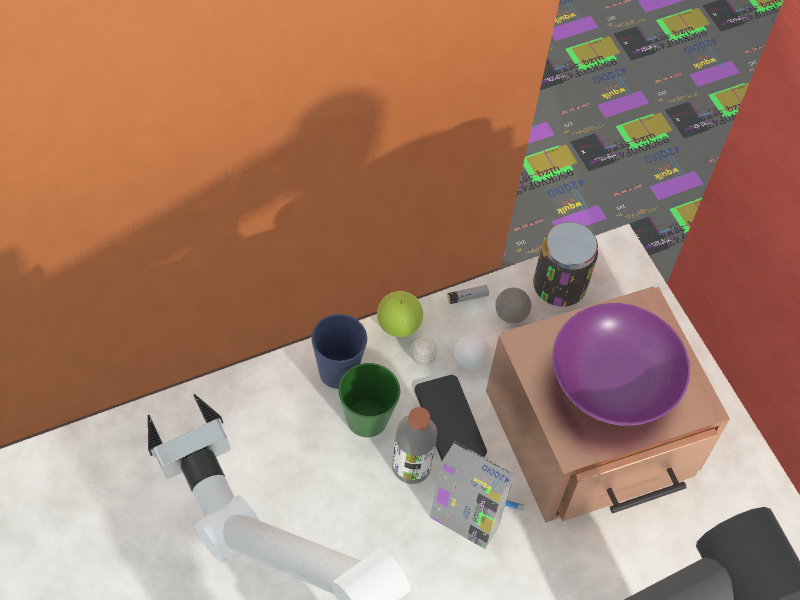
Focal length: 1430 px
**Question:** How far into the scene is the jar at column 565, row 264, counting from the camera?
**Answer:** about 7.2 feet

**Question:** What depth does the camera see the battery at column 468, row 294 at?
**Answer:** about 7.5 feet

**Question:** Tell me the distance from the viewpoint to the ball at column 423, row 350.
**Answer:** about 7.2 feet

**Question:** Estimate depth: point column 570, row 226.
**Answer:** about 7.3 feet

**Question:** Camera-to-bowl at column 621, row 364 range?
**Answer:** about 6.7 feet

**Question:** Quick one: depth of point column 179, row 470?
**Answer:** about 6.4 feet

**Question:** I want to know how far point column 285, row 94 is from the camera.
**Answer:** about 7.4 feet

